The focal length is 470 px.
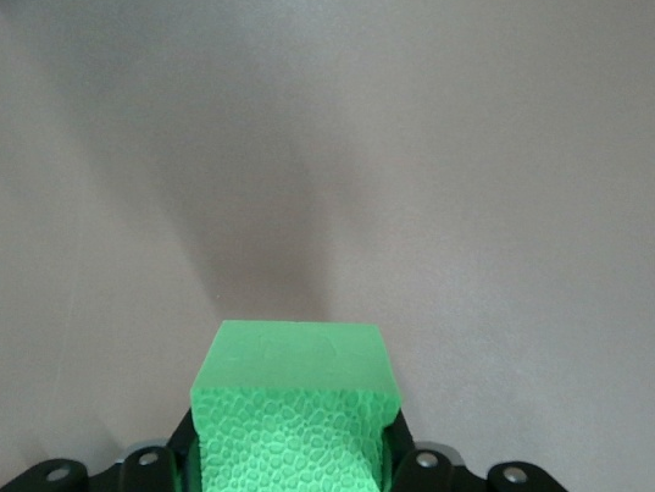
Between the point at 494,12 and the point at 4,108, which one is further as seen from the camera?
the point at 4,108

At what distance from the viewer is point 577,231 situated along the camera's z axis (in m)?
0.252

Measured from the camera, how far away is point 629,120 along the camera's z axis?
24.1 cm

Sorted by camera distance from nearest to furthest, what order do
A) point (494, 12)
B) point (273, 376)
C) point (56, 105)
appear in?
point (273, 376) → point (494, 12) → point (56, 105)

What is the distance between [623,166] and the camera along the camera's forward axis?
245 millimetres

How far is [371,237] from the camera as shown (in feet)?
0.850

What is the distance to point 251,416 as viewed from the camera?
12.7cm

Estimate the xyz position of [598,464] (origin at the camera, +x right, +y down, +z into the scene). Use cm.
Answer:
(15.8, 12.8, 27.2)

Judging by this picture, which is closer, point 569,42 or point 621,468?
point 569,42

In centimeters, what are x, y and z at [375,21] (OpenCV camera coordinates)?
(2.4, -11.4, 24.1)

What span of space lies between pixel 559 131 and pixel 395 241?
0.101 metres

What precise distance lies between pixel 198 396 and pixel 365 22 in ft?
0.656

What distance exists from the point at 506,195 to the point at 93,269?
235 millimetres

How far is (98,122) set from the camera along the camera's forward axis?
0.849 ft

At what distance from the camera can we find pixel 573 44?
237 millimetres

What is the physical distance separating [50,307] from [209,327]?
9.7 cm

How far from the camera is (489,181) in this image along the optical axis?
0.822 ft

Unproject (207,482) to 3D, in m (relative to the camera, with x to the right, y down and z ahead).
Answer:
(-0.033, 0.066, 0.129)

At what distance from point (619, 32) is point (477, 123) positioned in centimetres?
8.0

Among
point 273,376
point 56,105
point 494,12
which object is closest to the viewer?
point 273,376

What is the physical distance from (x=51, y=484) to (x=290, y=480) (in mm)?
58

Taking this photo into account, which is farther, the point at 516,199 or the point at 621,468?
the point at 621,468

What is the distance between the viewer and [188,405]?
28.3 centimetres
